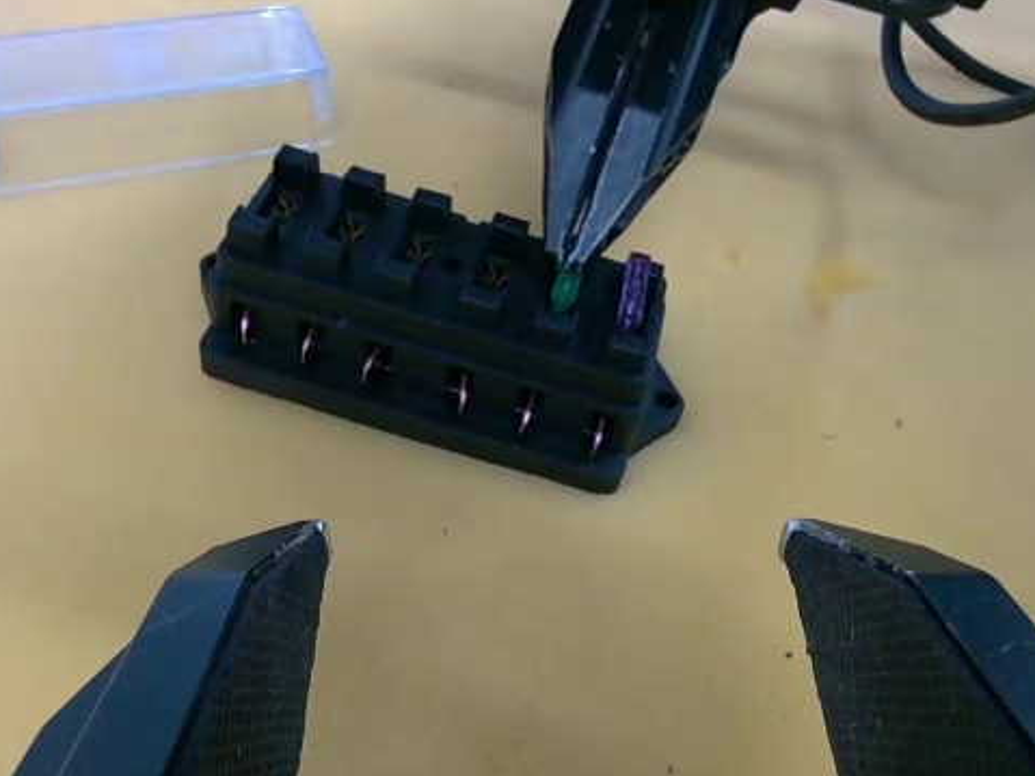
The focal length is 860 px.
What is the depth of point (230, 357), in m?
0.18
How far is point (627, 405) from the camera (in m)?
0.17
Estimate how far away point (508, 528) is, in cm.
17.9
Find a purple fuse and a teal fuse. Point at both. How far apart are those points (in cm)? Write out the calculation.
Purple fuse: pixel (638, 290), depth ~ 16.7 cm
Teal fuse: pixel (560, 290), depth ~ 17.1 cm
Gap in the image plane ~ 1.5 cm
Depth gap = 17.1 - 16.7 = 0.4 cm
Total distance = sqrt(gap in the image plane**2 + depth gap**2) = sqrt(1.5**2 + 0.4**2) = 1.6 cm
